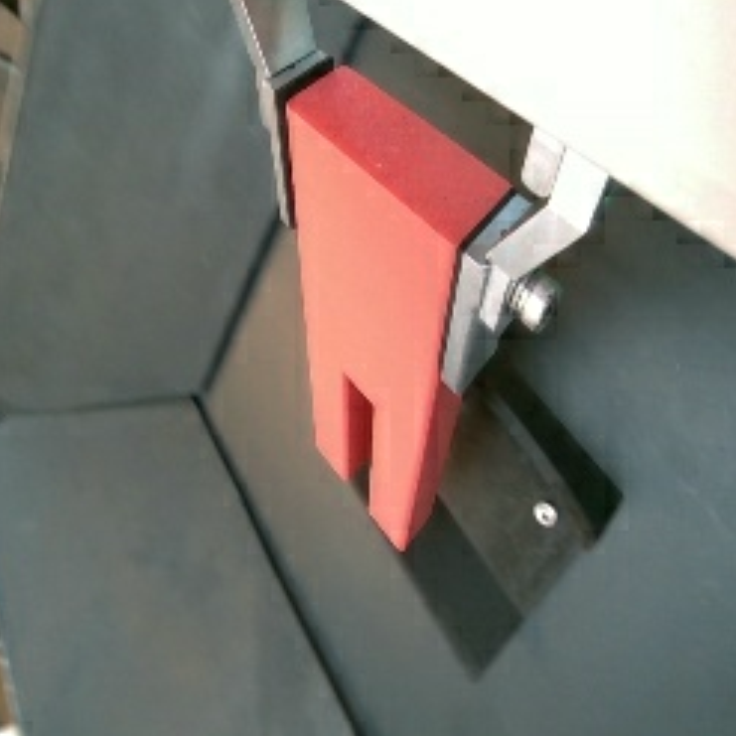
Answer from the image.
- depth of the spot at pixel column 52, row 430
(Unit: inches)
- 17.7 in
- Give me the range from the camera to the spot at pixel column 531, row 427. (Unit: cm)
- 22.7 cm
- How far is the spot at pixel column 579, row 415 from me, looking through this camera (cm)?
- 25.9 cm
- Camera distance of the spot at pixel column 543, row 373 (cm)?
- 27.0 cm
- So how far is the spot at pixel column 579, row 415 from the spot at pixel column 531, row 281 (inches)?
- 7.0 in
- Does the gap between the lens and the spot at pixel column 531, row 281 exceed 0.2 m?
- no
